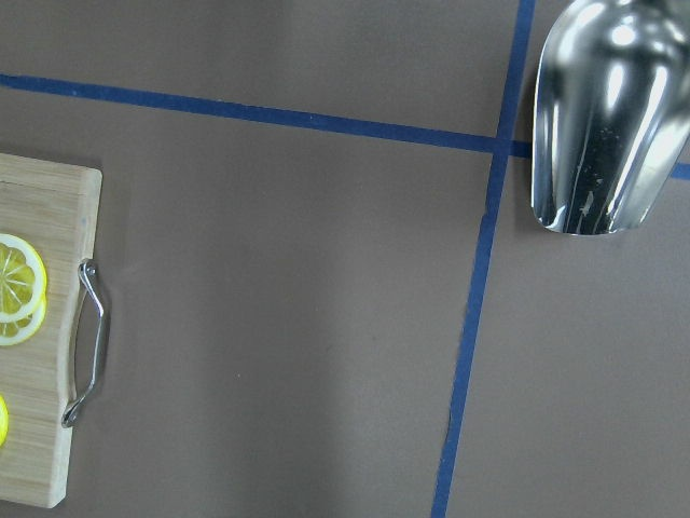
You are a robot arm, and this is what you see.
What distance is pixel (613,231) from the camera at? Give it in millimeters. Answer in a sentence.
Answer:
In this image, the depth of pixel (613,231) is roughly 312 mm.
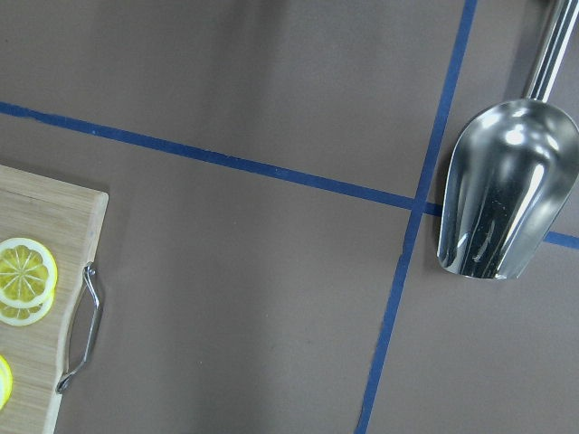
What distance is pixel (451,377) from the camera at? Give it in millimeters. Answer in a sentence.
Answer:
In this image, the depth of pixel (451,377) is roughly 366 mm.
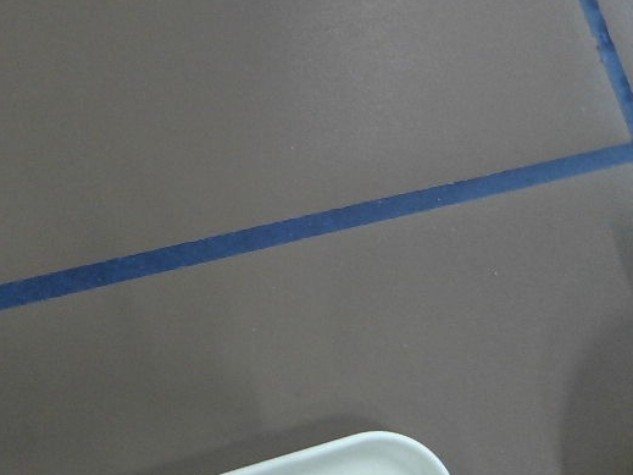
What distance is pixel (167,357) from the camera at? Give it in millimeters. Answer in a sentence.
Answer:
In this image, the depth of pixel (167,357) is roughly 224 mm.
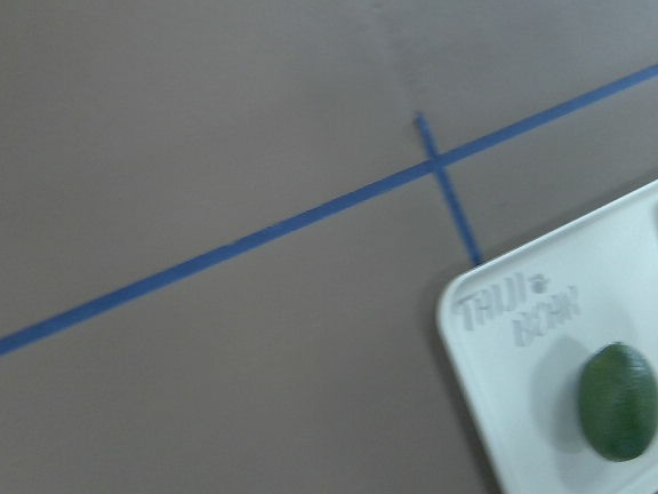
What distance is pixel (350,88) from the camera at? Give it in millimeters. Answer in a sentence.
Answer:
In this image, the depth of pixel (350,88) is roughly 367 mm.
